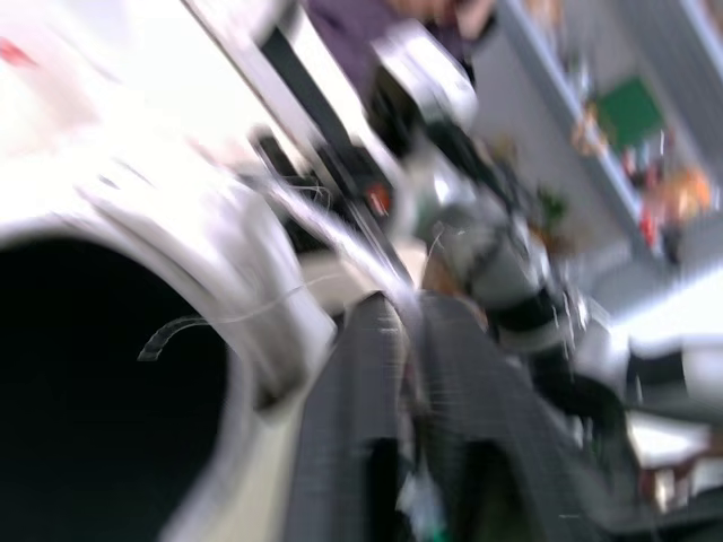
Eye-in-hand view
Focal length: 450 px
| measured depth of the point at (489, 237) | 0.295 meters |
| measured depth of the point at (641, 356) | 0.317 meters |
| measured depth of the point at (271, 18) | 0.340 meters |
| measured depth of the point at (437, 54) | 0.205 meters |
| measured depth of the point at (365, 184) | 0.220 meters |
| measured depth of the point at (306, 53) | 0.560 meters |
